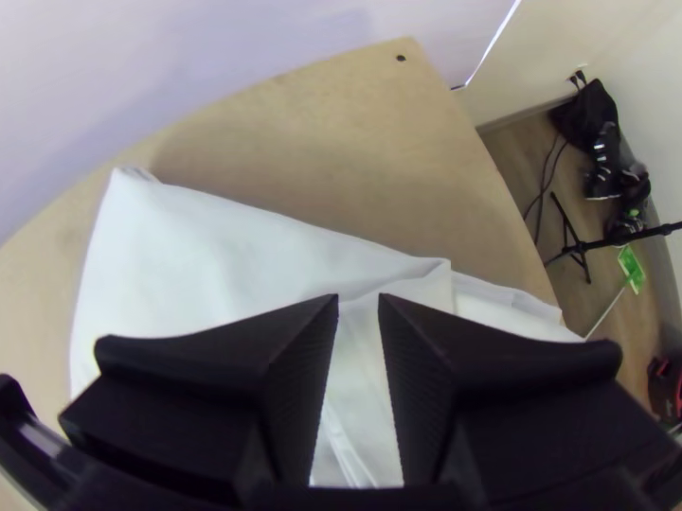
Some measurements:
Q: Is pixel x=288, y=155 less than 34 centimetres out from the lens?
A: yes
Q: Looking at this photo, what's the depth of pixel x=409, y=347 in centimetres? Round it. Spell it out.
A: seven centimetres
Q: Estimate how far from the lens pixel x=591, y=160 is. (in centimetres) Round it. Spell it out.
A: one hundred nine centimetres
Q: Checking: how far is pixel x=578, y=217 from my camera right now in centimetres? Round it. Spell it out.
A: one hundred seven centimetres
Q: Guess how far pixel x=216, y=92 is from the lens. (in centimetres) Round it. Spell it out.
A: thirty-three centimetres
